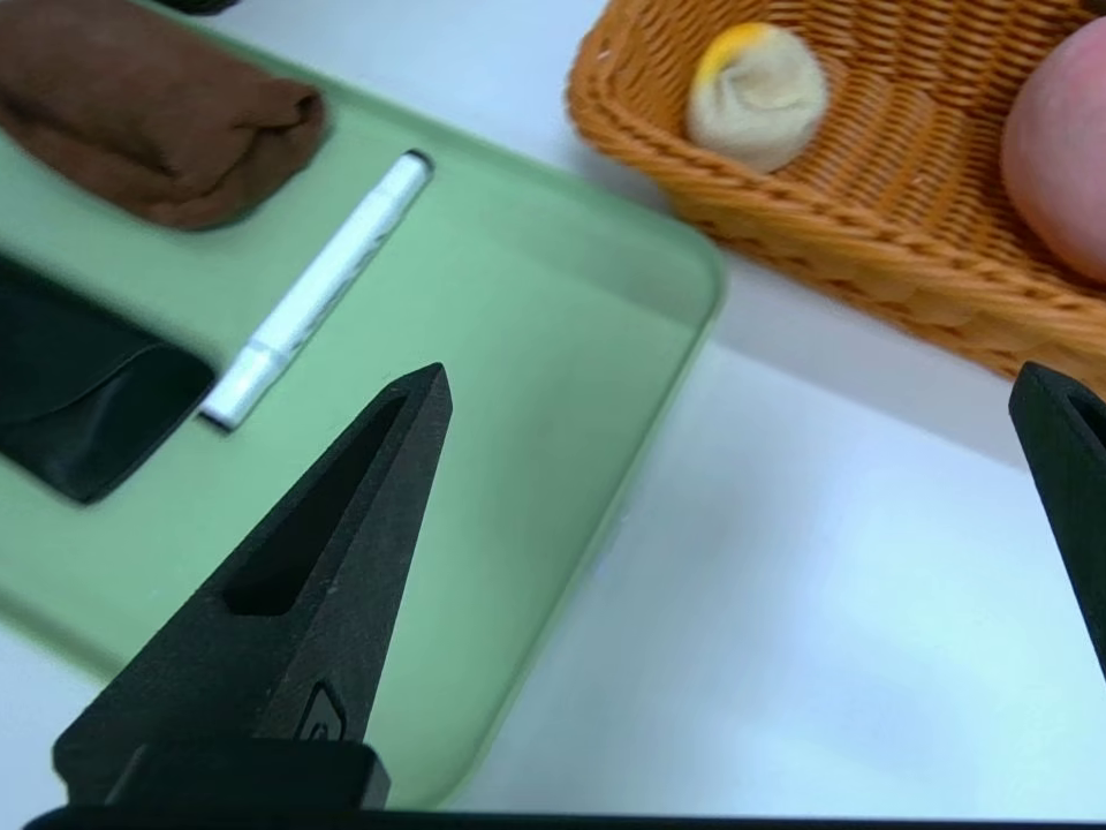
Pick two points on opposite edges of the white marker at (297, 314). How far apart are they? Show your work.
Actual span ≈ 14.6 cm
Opposite edges: (214, 421), (422, 156)
Span in the image = sqrt((422 - 214)^2 + (421 - 156)^2) = 337 px
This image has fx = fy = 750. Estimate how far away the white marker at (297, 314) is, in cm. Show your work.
Depth = focal length * actual span / span in the image = 750 * 14.6 / 337 = 32.5 cm
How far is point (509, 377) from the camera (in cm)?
31.8
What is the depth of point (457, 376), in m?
0.317
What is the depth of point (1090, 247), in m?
0.292
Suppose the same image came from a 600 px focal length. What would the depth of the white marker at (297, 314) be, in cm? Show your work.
Depth = focal length * actual span / span in the image = 600 * 14.6 / 337 = 26.0 cm
